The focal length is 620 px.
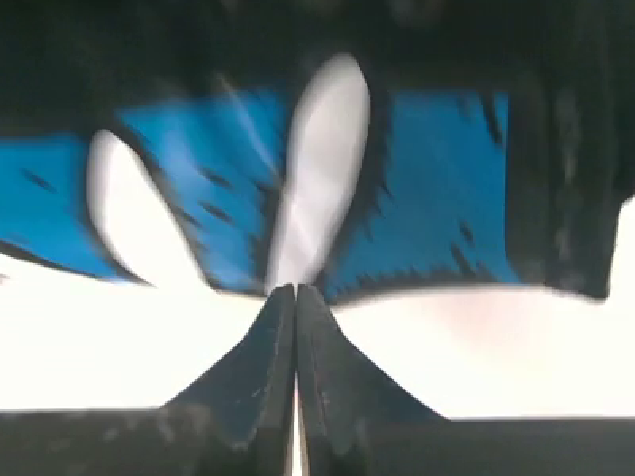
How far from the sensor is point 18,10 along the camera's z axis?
8.54 inches

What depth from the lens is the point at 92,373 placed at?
0.271 meters

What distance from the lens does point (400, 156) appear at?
21.5 cm

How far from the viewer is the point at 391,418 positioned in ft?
0.258

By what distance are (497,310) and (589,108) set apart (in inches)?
3.06

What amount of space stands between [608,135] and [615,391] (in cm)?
9.4

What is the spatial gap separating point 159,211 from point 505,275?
132 mm

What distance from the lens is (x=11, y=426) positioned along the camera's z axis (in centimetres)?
3.4

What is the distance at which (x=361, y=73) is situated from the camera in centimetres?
20.9

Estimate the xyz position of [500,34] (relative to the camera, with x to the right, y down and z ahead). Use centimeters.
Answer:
(5.8, -6.5, 19.6)

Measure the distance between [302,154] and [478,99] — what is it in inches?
2.48

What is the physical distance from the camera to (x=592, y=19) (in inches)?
7.62

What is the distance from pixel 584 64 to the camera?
0.197 meters

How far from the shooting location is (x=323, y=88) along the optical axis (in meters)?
0.213

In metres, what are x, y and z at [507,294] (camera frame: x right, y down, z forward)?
(0.070, 0.021, 0.231)

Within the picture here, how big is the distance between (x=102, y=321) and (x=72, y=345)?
0.065 feet

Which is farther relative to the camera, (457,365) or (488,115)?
(457,365)

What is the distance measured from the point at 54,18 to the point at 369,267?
14.5 cm

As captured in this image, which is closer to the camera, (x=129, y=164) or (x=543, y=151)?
(x=543, y=151)

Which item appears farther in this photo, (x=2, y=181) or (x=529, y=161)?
(x=2, y=181)

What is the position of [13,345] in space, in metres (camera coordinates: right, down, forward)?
(-0.138, 0.049, 0.276)
